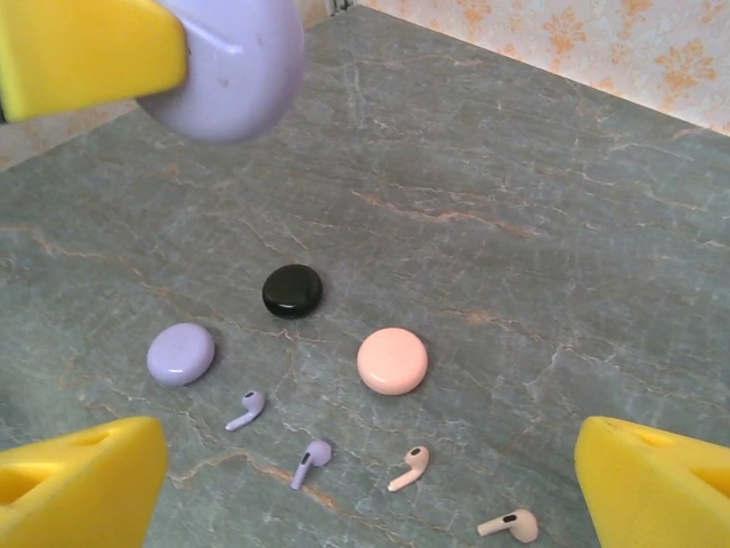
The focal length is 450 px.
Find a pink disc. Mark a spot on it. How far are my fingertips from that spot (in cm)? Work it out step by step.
Where the fingertips would meet: at (371, 438), depth: about 9.3 cm
Pink disc: at (391, 356), depth: about 31.0 cm
Ahead = object depth - fingertip depth = 31.0 - 9.3 = 21.7 cm
Right of the fingertips: about 1.5 cm
Down from the fingertips: about 2.5 cm
Distance = sqrt(ahead^2 + right^2 + down^2) = sqrt(21.7^2 + 1.5^2 + 2.5^2) = 21.9 cm
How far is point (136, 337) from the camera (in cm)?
36.6
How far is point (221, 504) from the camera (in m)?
0.28
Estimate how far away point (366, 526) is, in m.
0.26
